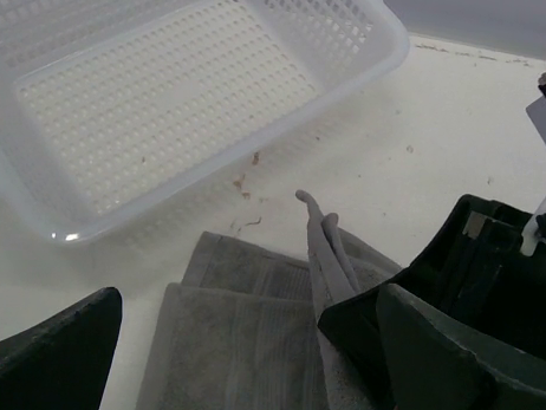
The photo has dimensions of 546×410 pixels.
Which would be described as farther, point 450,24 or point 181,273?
point 450,24

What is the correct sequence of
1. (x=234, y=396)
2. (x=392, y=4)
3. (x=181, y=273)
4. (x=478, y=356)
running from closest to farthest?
(x=478, y=356) → (x=234, y=396) → (x=181, y=273) → (x=392, y=4)

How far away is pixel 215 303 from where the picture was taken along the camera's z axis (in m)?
0.391

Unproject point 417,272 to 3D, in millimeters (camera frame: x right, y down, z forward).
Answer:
(64, 30, 201)

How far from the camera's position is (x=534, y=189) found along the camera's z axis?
1.580ft

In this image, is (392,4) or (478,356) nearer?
(478,356)

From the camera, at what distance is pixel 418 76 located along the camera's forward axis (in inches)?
20.65

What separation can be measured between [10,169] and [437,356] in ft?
1.018

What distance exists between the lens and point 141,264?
39.8 cm

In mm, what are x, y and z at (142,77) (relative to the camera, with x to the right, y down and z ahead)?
(-132, -129, 469)

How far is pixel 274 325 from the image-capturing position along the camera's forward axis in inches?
15.27

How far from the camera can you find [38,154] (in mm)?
403

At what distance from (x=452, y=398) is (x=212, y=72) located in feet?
1.448

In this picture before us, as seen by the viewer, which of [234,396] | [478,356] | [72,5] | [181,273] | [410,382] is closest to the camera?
[478,356]

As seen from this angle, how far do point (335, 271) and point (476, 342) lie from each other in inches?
7.02

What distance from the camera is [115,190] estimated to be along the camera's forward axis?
416mm

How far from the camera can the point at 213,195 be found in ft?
1.419

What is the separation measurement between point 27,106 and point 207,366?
29.7 cm

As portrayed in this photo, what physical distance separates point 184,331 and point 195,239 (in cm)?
8.2

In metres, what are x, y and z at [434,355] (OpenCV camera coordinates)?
(0.035, 0.033, 0.099)

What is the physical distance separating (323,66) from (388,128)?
9.4cm

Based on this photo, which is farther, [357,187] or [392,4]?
[392,4]

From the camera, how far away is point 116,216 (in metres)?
0.307
